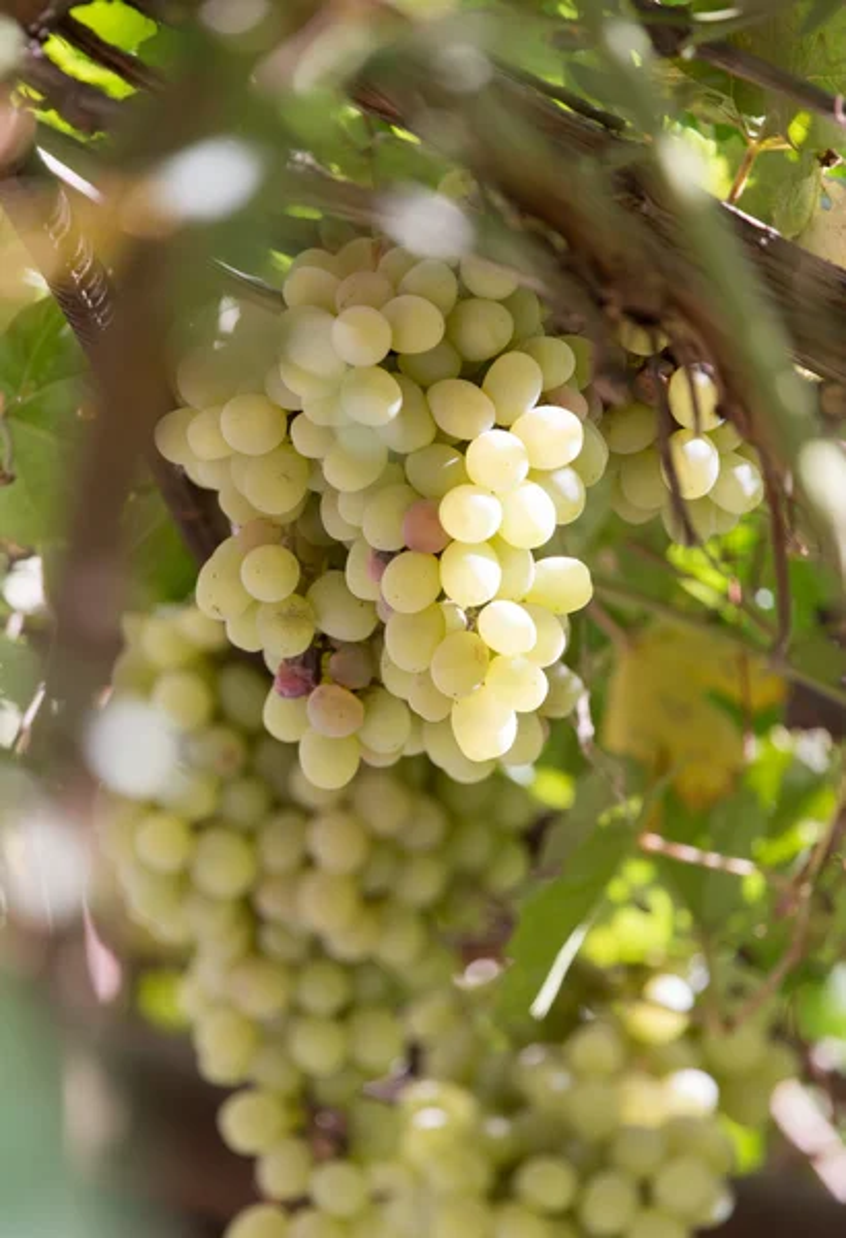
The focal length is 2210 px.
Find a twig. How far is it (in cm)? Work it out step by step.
Pixel: (778, 560)
Edges: (766, 452), (785, 655)
Span in the image = √((785 − 766)² + (655 − 452)²) = 204 px
Physical span ≈ 6.3 cm
Distance from the camera = focal length × physical span ÷ span in the image = 2210 × 6.3 ÷ 204 = 68.2 cm
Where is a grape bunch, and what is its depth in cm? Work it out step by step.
Pixel: (397, 510)
Edges: (376, 242), (434, 762)
Span in the image = √((434 − 376)² + (762 − 242)²) = 523 px
Physical span ≈ 14.9 cm
Distance from the camera = focal length × physical span ÷ span in the image = 2210 × 14.9 ÷ 523 = 63.0 cm
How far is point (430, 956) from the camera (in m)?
1.00
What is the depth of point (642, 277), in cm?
60.8
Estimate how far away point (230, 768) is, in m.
0.91
